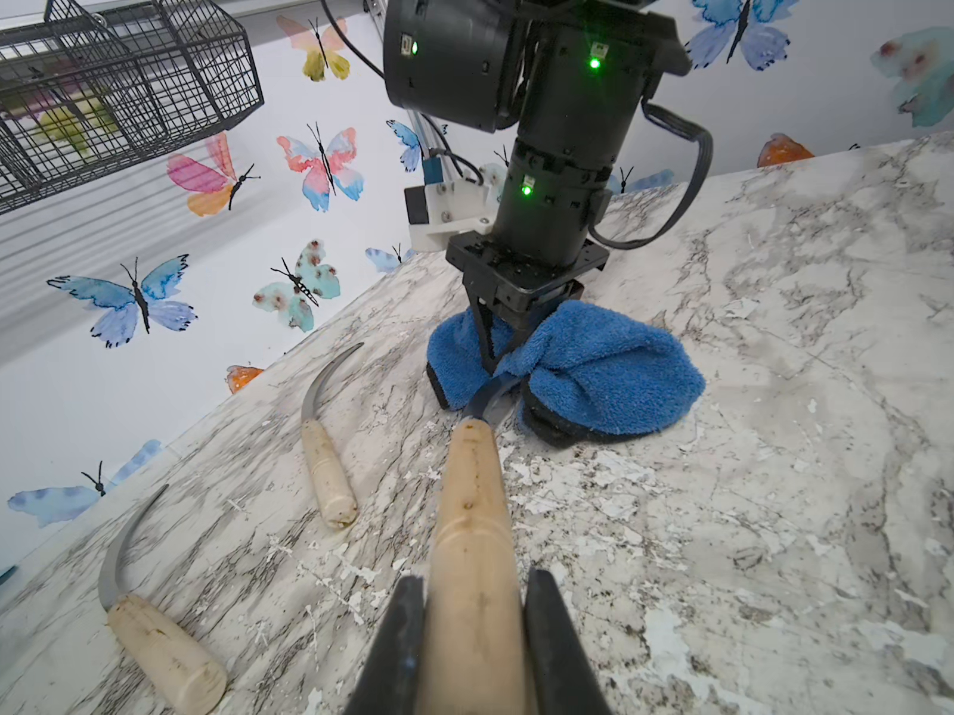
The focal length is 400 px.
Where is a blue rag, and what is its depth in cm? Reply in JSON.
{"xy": [606, 371], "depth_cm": 23.9}
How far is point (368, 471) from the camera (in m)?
0.309
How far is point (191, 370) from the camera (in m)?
0.554
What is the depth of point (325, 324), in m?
0.625
